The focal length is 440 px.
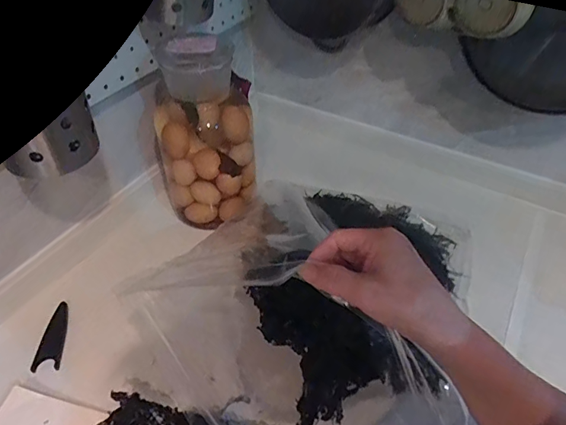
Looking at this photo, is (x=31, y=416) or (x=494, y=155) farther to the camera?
(x=494, y=155)

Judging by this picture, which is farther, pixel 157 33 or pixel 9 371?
pixel 157 33

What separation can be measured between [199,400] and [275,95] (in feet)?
2.23

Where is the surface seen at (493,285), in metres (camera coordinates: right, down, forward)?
(0.283, 0.097, 0.588)

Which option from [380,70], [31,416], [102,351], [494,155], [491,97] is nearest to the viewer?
[31,416]

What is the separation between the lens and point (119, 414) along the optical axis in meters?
0.48

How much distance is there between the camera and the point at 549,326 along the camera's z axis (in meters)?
0.56

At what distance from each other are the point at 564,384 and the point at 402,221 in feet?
0.96

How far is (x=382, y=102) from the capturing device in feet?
2.82

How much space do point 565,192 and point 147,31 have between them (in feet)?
2.27

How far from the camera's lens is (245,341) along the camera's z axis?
0.55 meters

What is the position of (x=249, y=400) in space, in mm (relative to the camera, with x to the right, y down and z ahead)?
(-39, 215, 500)

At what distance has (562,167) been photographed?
0.70 m

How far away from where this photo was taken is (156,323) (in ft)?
1.90

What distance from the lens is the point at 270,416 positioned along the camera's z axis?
49.1 centimetres

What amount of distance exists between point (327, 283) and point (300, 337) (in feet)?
0.55

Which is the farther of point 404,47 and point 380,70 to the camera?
point 380,70

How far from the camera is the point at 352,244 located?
32.5 cm

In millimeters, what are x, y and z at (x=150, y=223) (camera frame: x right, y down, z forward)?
(-212, 18, 703)

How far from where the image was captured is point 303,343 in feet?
1.54

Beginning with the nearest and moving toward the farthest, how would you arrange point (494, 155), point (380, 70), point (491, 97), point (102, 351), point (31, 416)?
point (31, 416) < point (102, 351) < point (491, 97) < point (494, 155) < point (380, 70)

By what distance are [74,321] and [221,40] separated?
1.388 ft

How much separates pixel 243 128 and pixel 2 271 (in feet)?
1.24
